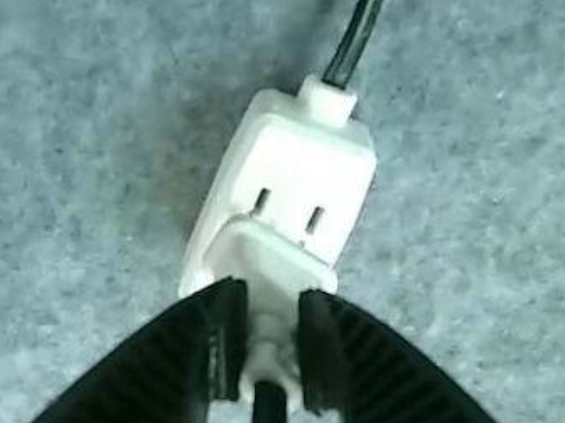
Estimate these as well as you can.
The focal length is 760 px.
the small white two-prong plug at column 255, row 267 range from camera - 14.1 centimeters.
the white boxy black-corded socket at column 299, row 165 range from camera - 15.3 centimeters.
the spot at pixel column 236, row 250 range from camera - 14.4 centimeters.
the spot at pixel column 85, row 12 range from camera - 15.7 centimeters.
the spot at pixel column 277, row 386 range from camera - 11.9 centimeters.
